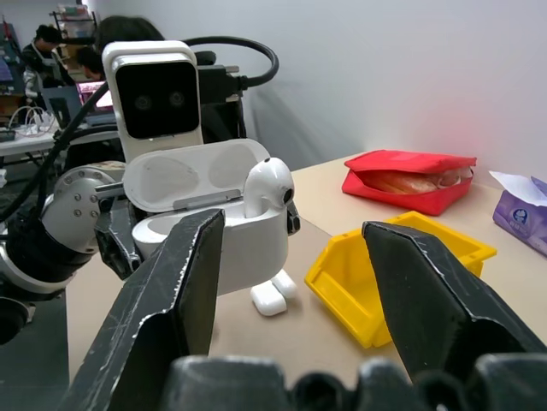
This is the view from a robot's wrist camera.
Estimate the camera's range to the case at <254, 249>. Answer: Close to 120 mm.
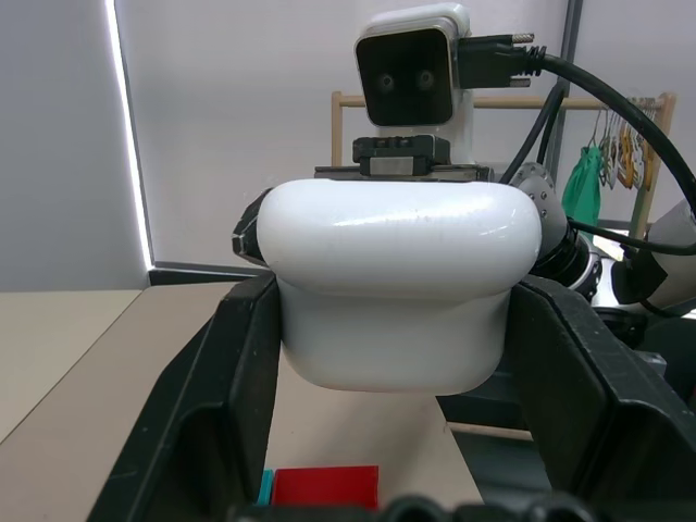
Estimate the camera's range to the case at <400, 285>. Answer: Close to 81 mm.
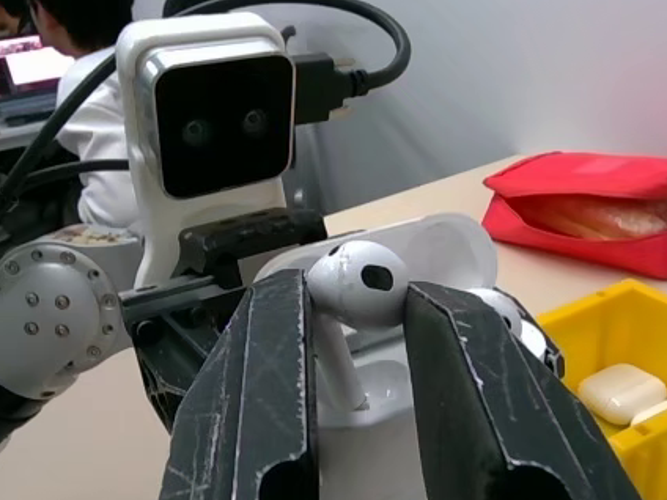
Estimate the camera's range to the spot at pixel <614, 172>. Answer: Close to 658 mm.
